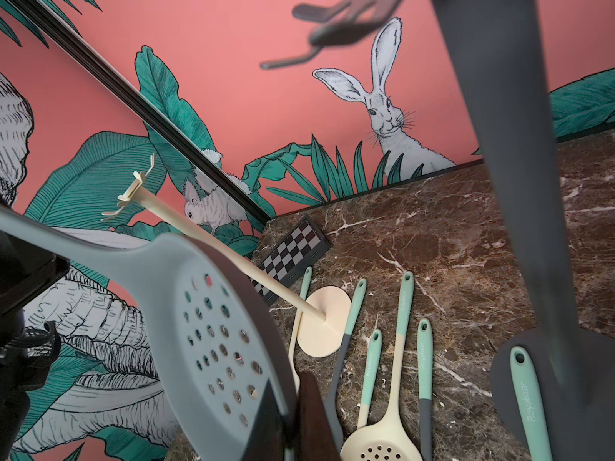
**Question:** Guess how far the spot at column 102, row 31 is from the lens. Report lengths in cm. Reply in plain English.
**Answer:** Estimated at 56.7 centimeters.

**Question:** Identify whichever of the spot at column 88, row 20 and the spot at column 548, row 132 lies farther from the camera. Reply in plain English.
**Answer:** That would be the spot at column 88, row 20.

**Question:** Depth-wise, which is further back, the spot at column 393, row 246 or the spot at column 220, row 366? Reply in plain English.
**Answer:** My answer is the spot at column 393, row 246.

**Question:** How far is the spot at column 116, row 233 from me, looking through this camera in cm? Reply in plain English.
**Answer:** The camera is 61.2 centimeters from the spot at column 116, row 233.

